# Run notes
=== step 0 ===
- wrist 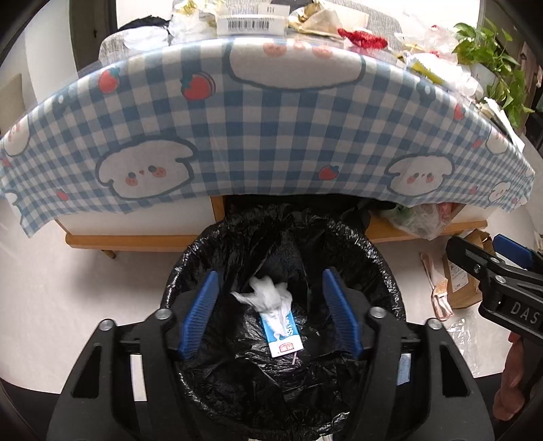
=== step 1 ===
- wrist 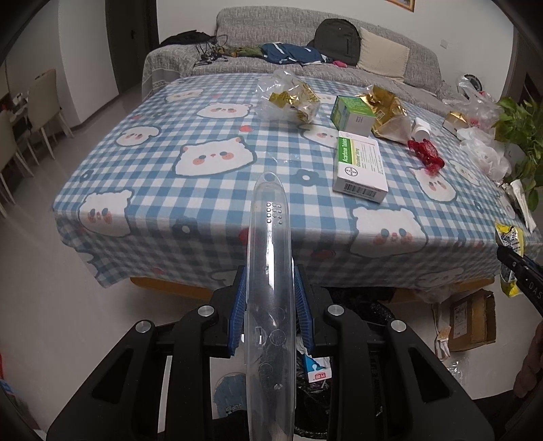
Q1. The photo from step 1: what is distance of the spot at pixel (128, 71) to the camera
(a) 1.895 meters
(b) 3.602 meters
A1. a

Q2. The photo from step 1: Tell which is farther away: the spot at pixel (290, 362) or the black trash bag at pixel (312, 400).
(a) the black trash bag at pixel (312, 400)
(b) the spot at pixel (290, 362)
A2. a

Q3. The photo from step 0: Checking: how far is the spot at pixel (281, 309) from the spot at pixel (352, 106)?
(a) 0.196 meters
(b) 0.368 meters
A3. b

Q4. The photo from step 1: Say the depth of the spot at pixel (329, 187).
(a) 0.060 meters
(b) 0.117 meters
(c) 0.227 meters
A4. c

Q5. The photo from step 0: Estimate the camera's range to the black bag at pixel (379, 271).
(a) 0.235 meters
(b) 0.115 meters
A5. a

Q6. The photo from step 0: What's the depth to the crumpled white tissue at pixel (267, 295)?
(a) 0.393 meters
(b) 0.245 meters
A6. a

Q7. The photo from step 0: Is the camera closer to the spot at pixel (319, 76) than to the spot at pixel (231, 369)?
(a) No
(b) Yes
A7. b

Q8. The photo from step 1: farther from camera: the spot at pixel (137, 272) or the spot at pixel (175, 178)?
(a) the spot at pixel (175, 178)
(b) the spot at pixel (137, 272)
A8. b

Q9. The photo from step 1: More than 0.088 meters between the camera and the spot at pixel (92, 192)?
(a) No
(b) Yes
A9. b

